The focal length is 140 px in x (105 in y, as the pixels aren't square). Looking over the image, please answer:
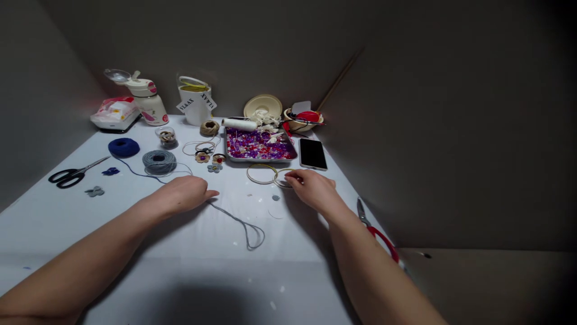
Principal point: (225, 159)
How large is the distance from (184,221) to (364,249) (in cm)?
29.2

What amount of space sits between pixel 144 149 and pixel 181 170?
0.539ft

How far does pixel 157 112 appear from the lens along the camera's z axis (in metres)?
0.489

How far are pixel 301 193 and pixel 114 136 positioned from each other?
0.592 meters

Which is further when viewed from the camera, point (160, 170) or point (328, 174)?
point (328, 174)

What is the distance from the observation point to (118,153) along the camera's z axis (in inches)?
15.72

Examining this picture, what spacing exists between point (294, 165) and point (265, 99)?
1.095 ft

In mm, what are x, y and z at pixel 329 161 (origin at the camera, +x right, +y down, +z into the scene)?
(315, 7, 436)

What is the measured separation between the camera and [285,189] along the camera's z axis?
1.176 ft

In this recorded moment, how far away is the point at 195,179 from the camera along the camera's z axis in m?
0.255

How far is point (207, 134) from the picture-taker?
19.30 inches

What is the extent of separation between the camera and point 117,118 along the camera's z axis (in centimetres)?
45.2

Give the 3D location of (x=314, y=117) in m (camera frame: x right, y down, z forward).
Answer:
(0.298, -0.191, 0.482)

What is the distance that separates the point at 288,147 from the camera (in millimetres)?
438

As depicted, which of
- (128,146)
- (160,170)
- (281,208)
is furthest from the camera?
(128,146)

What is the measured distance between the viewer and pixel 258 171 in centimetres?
39.1

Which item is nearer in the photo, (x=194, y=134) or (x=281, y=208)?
(x=281, y=208)

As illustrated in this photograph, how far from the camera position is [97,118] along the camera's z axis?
1.454 ft

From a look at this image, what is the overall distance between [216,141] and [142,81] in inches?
11.77

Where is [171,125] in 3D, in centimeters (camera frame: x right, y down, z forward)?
(-21.0, -17.8, 54.9)

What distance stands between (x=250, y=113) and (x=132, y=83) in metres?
0.389

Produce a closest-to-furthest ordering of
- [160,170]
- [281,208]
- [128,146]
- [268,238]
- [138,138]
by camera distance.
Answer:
[268,238] → [281,208] → [160,170] → [128,146] → [138,138]

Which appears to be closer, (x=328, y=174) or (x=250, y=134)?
(x=328, y=174)
